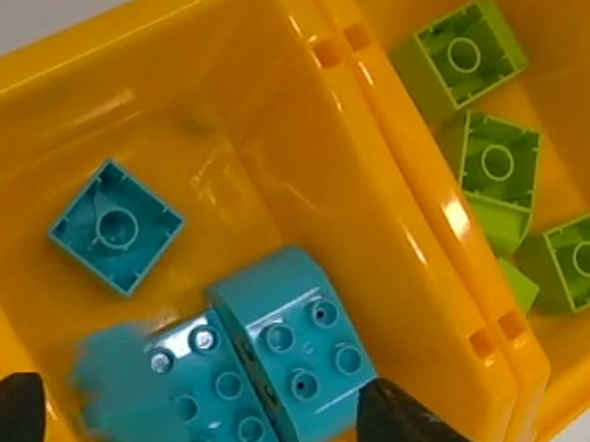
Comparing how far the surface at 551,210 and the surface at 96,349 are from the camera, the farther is the surface at 551,210.
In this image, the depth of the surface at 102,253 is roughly 238 mm.
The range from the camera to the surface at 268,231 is 274 mm.
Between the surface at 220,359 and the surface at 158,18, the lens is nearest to the surface at 158,18.
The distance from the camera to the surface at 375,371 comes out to 260 mm.
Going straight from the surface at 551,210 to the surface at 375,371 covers 106 mm.
